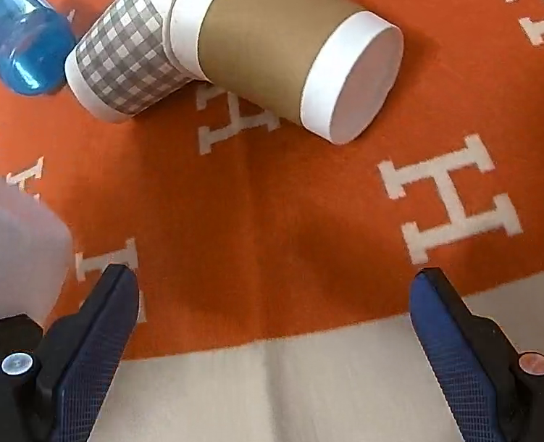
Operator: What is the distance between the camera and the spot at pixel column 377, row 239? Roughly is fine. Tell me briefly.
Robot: 18 cm.
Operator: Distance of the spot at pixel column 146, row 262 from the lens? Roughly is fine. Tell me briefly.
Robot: Its depth is about 22 cm.
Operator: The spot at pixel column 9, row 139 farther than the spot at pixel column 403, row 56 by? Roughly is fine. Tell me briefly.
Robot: Something like 12 cm.
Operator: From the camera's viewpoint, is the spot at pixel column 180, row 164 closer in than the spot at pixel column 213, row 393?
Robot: no
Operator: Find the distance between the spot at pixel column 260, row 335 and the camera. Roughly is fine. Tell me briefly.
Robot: Estimated at 19 cm.
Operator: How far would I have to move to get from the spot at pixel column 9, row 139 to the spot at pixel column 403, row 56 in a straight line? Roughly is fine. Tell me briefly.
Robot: Close to 30 cm.
